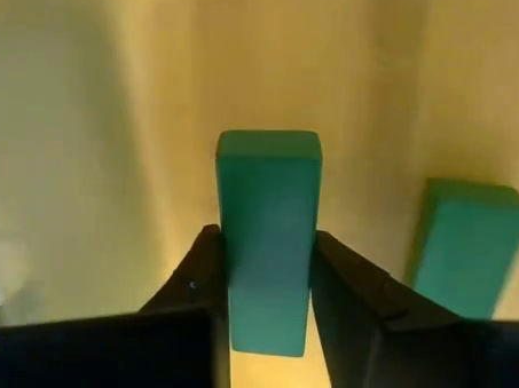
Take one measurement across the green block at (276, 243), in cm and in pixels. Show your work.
Actual size ≈ 2.1 cm
Edges: (226, 243), (312, 243)
Size in the image = 312 - 226 = 86 px
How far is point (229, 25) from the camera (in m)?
0.109
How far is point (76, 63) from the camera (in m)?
0.130
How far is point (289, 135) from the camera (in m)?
0.090
